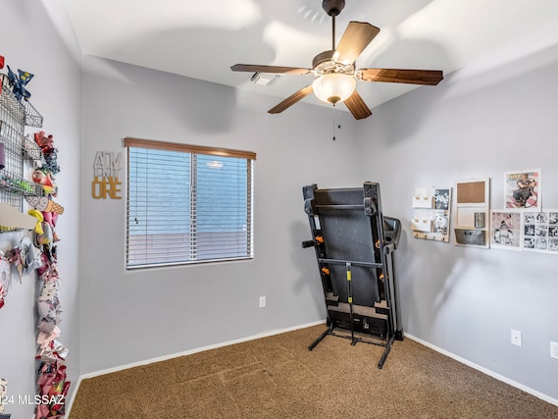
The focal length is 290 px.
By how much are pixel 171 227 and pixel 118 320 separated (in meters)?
0.90

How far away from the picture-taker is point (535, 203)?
2.09m

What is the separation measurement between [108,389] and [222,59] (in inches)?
111

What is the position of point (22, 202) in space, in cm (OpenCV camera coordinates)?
(-114, -3, 134)

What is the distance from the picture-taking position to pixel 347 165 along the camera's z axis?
3774 millimetres

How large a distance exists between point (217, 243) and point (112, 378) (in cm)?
139

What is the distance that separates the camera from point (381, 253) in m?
2.53

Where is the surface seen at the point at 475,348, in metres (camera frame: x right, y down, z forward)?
(1.73, 1.23, 2.48)

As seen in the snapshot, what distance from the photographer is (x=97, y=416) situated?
6.61 feet

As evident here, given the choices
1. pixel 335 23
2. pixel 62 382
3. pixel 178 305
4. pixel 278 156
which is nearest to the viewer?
pixel 62 382

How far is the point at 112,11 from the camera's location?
1.96 meters

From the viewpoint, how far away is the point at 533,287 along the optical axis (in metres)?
2.11

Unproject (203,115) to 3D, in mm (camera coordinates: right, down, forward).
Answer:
(-750, -942, 2937)

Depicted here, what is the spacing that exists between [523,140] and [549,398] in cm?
191

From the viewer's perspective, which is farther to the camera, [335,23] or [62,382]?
[335,23]

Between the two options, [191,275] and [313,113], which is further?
[313,113]

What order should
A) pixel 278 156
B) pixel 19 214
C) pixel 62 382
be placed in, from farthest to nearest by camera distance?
pixel 278 156 > pixel 62 382 > pixel 19 214

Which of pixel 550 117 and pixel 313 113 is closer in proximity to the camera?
pixel 550 117

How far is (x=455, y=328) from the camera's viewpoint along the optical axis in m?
2.64

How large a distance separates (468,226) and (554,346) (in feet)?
3.39

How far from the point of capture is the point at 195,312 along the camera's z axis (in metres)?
2.86

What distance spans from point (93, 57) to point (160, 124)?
2.31ft

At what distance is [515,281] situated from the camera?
87.4 inches
